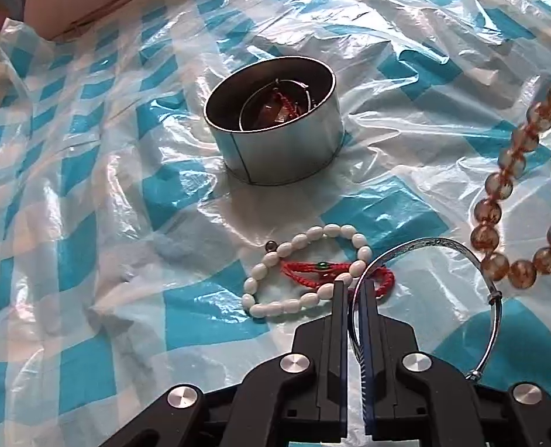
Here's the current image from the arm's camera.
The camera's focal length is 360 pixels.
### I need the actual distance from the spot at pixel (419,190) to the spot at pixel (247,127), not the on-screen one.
The distance of the spot at pixel (419,190) from the spot at pixel (247,127) is about 143 millimetres.

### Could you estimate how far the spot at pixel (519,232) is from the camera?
In this image, the depth of the spot at pixel (519,232) is roughly 158 millimetres.

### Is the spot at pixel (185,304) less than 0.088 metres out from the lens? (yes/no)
no

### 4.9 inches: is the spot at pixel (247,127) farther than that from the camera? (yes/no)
yes

